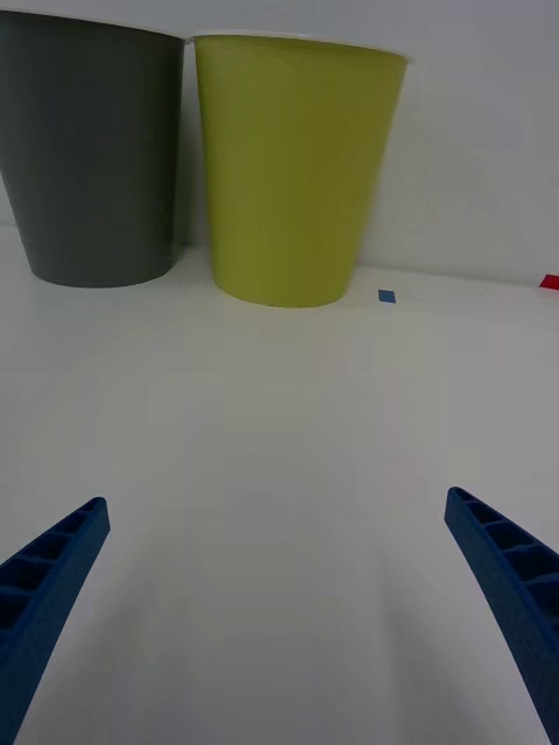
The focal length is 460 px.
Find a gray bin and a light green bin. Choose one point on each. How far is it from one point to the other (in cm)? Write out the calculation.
Gray bin: at (94, 153), depth ≈ 40.2 cm
Light green bin: at (292, 176), depth ≈ 40.1 cm
Difference across the image ≈ 17.7 cm
Depth difference = 40.2 − 40.1 = 0.1 cm
Straight-line distance = √(difference across the image² + depth difference²) = √(17.7² + 0.1²) = 17.7 cm
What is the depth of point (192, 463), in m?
0.268
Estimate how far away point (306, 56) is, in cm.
34.5
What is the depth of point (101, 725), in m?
0.156
